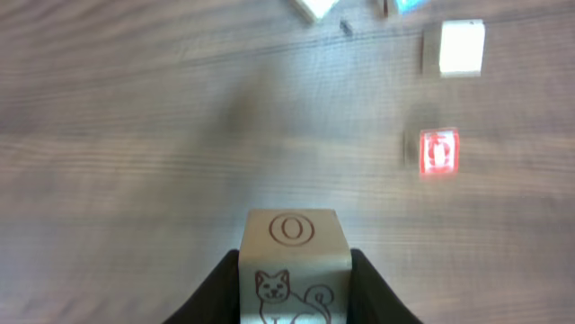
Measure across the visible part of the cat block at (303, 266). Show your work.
Physical span ≈ 3.0 cm
Edges: (239, 266), (350, 266)
Span in pixels = 350 − 239 = 111 px
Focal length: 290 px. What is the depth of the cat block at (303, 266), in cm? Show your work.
Distance = focal length × physical span / span in pixels = 290 × 3.0 / 111 = 7.8 cm
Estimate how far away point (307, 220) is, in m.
0.10
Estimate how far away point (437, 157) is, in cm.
22.3
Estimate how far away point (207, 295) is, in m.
0.07
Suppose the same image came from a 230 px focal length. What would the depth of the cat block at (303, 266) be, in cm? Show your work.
Distance = focal length × physical span / span in pixels = 230 × 3.0 / 111 = 6.2 cm
